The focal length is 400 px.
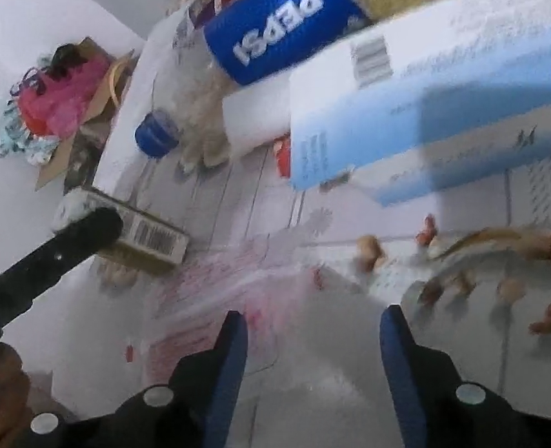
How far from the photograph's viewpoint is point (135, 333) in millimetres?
238

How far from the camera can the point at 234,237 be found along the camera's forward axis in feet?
0.70

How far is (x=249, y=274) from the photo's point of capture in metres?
0.20

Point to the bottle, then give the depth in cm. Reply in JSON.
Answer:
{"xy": [283, 18], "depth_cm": 18.1}

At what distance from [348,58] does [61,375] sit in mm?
321

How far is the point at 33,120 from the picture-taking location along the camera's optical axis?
3.965 ft

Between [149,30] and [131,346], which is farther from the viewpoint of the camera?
[149,30]

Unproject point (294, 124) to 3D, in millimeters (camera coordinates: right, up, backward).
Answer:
(8, 43, -169)

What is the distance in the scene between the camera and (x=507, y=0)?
120 mm

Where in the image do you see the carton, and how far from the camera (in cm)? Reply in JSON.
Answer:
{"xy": [477, 102], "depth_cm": 11.7}

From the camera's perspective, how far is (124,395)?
221 millimetres

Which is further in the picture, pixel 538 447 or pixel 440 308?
pixel 440 308

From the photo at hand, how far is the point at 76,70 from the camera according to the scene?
123.0 cm

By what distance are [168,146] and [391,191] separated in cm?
17.4

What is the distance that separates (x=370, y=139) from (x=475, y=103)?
4.1cm

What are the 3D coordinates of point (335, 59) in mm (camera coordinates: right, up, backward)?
(26, 73, -165)

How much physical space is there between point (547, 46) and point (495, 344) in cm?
10.4

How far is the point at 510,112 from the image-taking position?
0.356ft

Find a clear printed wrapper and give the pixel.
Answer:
[212,315]

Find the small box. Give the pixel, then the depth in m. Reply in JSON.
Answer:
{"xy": [148, 241], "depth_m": 0.220}

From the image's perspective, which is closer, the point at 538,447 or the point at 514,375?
the point at 538,447
